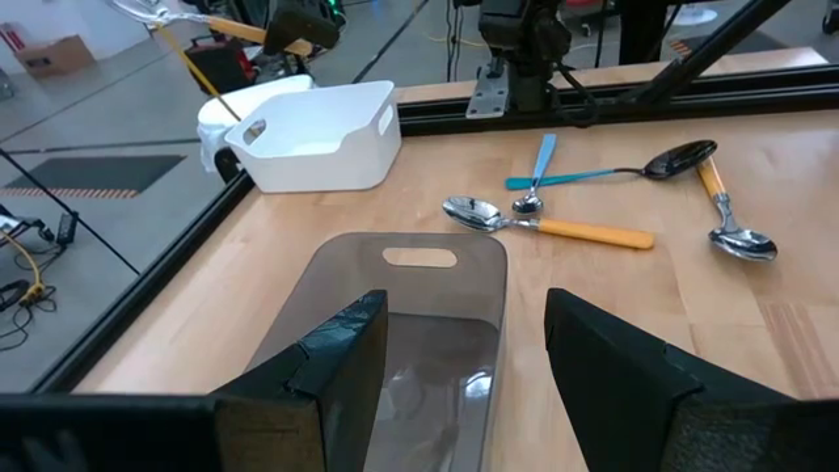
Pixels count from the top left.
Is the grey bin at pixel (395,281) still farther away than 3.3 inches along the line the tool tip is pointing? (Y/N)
Y.
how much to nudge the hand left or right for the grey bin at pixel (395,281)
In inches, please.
1.3 inches to the left.
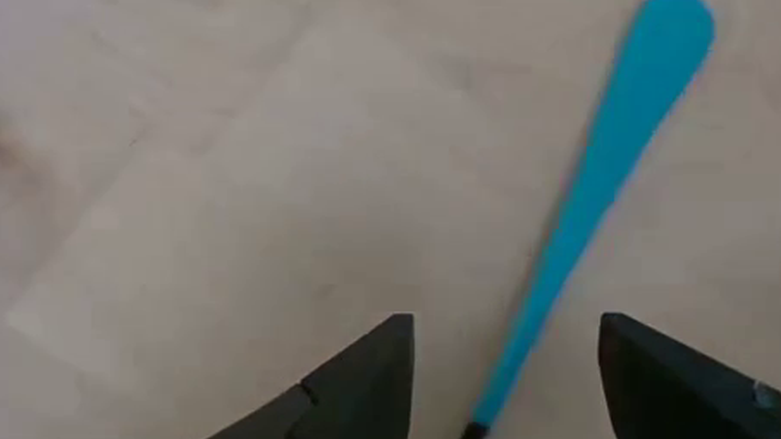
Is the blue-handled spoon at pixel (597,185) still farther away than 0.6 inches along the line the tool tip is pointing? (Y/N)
Y.
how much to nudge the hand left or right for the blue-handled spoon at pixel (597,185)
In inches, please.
0.9 inches to the right.
